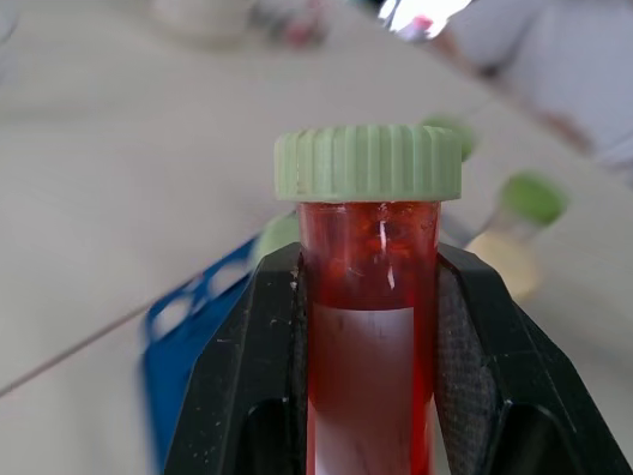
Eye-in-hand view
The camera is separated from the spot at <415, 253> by 0.080m.
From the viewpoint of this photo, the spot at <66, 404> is 0.221m away.
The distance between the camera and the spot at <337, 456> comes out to 0.087m.
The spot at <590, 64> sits 0.815m from the camera.
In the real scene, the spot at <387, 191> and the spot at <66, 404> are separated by 0.212m, point to point.
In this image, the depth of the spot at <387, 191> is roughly 0.074m.
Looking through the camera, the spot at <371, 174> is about 0.074m away.
